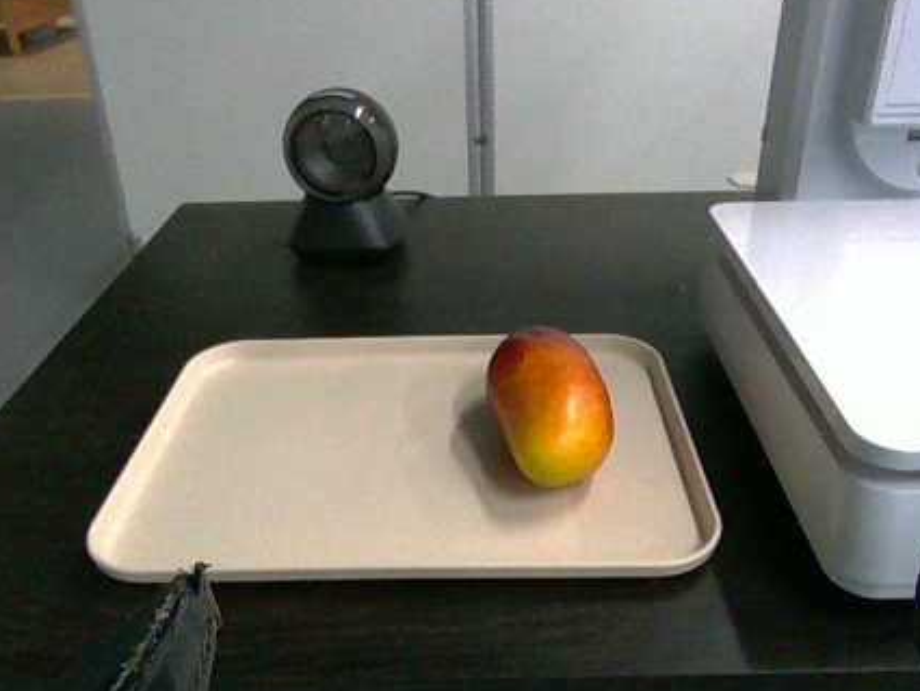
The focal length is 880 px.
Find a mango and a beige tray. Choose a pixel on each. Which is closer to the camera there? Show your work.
Mango: at (546, 393), depth ≈ 44.0 cm
Beige tray: at (340, 458), depth ≈ 48.5 cm
Compare the depths: 44.0 < 48.5
Closer: mango
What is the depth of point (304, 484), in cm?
46.5
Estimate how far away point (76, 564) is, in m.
0.42
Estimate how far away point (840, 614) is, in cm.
38.0
